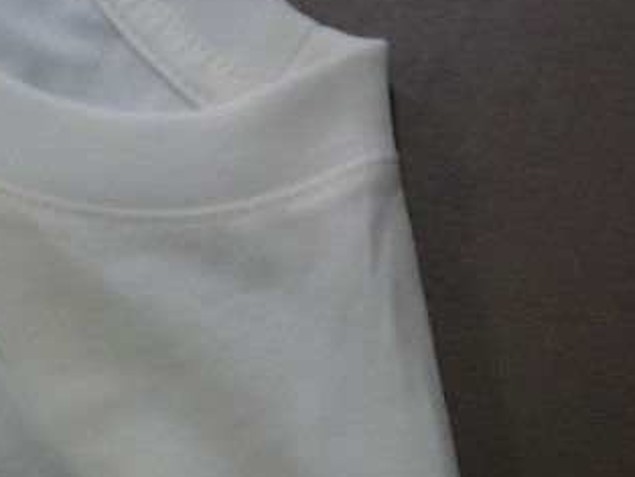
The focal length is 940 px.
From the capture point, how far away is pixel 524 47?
0.605ft

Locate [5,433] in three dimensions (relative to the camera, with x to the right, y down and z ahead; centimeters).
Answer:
(-5.9, 3.7, 17.7)

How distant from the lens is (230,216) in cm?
18.2

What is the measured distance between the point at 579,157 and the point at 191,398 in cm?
8.5

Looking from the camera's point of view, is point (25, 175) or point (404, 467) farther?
point (25, 175)

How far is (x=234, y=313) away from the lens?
0.177m

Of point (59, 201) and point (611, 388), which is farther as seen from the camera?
point (59, 201)

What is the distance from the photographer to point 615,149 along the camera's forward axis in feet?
0.578

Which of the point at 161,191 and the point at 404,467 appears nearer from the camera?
the point at 404,467

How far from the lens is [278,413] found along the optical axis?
0.557ft

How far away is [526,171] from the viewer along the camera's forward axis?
17.8cm

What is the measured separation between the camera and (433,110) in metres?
0.184

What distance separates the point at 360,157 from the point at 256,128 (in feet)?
0.070

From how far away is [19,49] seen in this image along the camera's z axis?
0.652 ft

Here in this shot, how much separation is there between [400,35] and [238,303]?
0.203 feet

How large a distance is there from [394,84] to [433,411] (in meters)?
0.064

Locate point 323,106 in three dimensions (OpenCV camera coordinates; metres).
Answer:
(0.001, -0.025, 0.185)

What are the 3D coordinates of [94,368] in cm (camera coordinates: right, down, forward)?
(-4.2, 2.5, 17.8)

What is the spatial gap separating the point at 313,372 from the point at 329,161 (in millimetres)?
41

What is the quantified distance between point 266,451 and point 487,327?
4.6 cm

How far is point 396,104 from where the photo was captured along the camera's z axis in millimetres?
185
